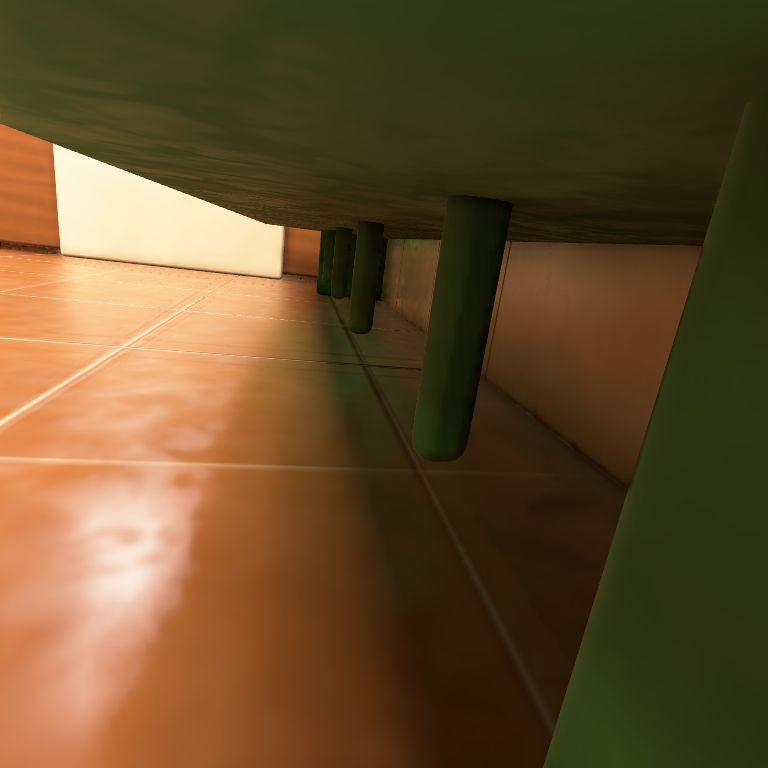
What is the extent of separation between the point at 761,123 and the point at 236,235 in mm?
1658

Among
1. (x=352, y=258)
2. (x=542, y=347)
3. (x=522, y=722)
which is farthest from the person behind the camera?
(x=352, y=258)

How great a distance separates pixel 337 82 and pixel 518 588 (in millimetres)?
229

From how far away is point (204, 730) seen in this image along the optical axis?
148 millimetres

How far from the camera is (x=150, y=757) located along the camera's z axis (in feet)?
0.454

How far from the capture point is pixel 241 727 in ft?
0.492

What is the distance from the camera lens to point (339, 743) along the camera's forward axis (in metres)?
0.149

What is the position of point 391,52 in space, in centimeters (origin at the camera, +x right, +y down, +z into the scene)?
(0.1, -4.6, 6.4)

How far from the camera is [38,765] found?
0.133m

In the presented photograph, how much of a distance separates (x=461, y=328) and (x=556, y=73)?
0.152 meters

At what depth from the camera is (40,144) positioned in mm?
1404

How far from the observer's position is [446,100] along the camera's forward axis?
0.080 meters

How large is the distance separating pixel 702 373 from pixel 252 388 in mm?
445

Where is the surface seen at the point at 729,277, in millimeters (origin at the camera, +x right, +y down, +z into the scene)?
(48, -15, 64)

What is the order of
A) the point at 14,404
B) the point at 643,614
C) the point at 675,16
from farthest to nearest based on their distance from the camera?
the point at 14,404 → the point at 643,614 → the point at 675,16

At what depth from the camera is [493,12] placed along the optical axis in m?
0.050

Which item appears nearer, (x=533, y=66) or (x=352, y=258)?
(x=533, y=66)

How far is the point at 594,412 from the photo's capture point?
1.256 ft

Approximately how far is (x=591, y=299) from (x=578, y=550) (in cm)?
22.2

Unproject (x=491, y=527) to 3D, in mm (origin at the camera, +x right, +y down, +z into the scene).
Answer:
(65, 87, 281)

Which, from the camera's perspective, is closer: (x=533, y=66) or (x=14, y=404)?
(x=533, y=66)

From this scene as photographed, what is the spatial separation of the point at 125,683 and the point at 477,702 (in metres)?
0.125

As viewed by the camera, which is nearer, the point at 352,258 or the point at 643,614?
the point at 643,614
